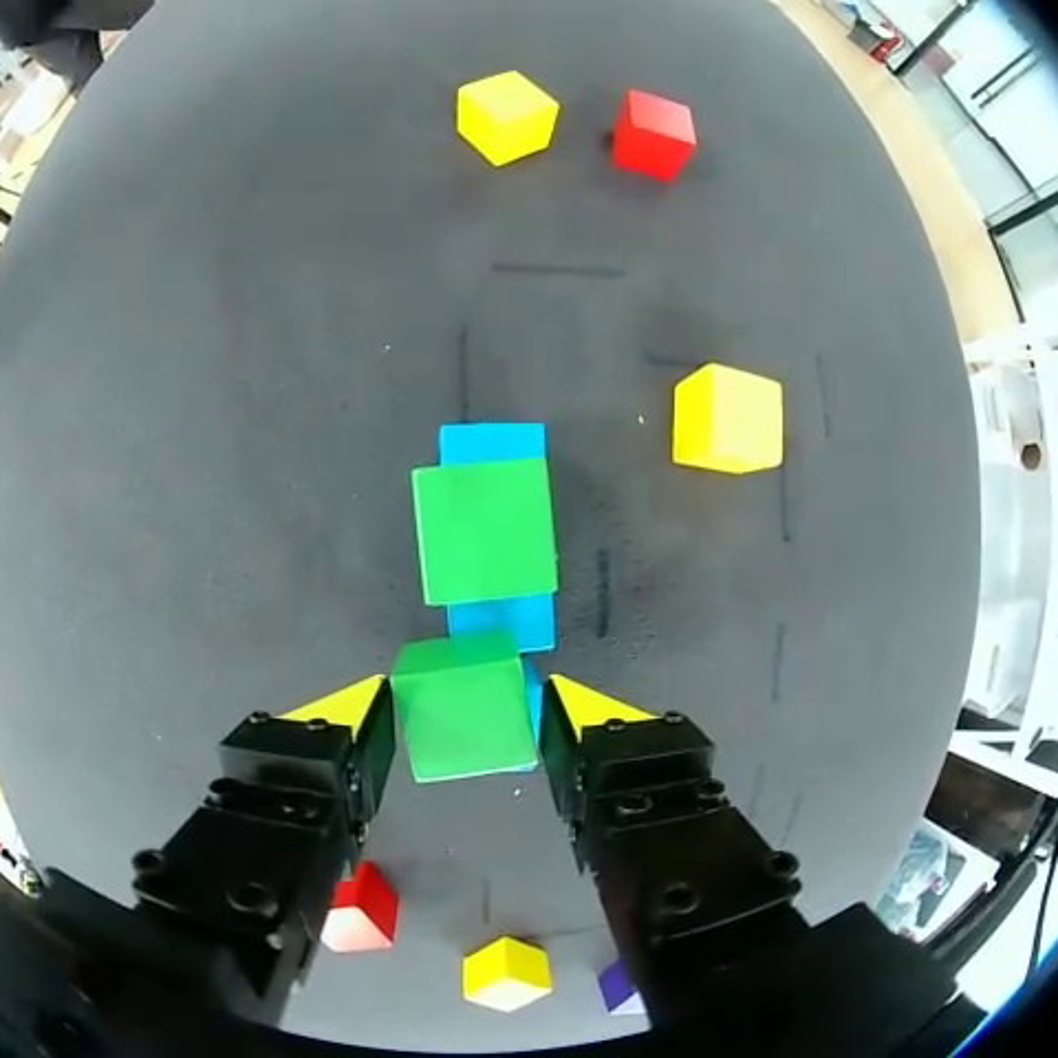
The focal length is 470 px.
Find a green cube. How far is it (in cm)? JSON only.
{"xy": [481, 512], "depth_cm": 9.9}
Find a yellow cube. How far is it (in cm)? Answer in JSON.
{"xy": [505, 115], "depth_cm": 13.1}
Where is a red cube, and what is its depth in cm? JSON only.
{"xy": [653, 142], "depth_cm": 14.1}
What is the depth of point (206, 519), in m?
0.15
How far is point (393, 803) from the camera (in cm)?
15.6
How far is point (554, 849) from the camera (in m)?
0.16
